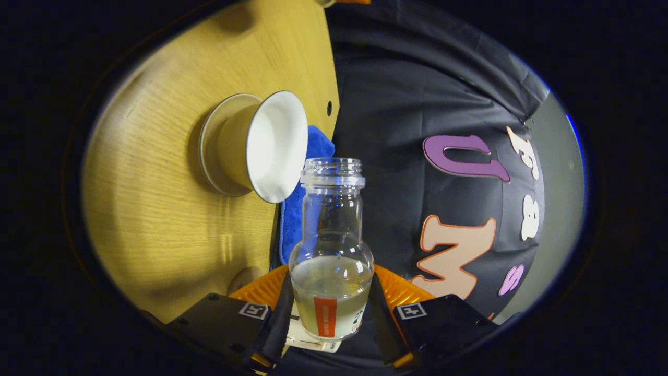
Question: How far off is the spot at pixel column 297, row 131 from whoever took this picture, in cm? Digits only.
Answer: 15.3

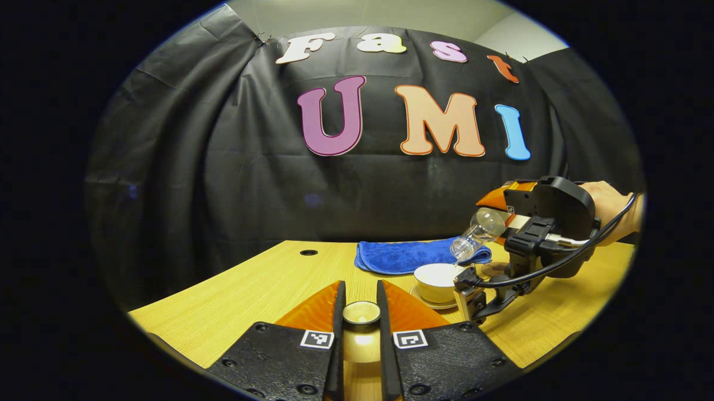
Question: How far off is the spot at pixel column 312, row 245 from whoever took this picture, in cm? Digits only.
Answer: 61.5

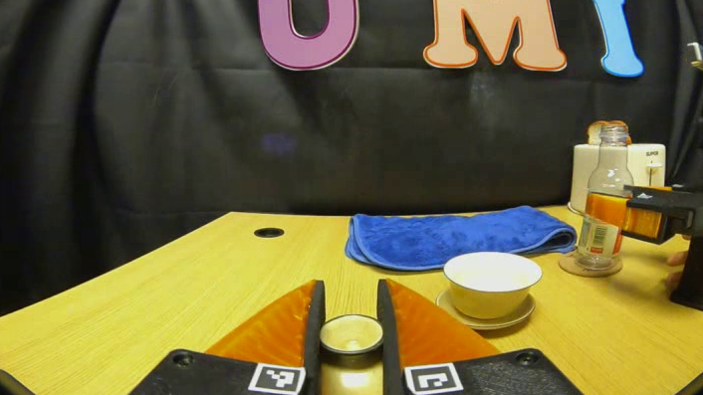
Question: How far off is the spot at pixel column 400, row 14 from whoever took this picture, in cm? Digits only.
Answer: 53.9

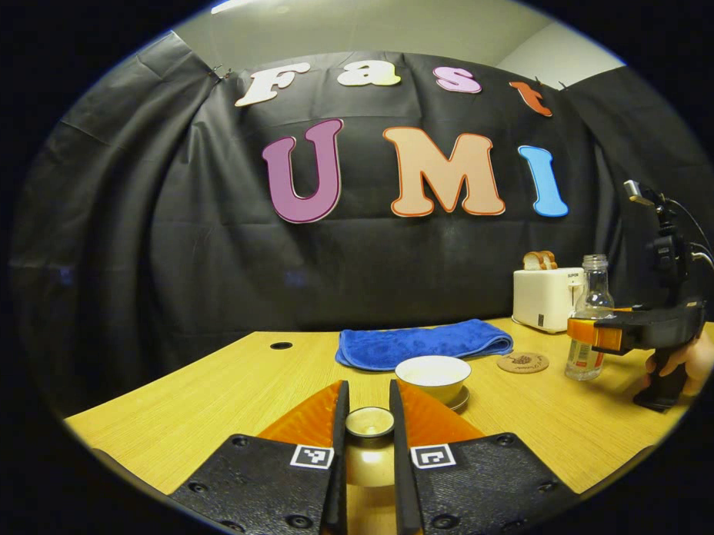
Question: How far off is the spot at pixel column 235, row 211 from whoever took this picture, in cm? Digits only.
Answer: 66.5

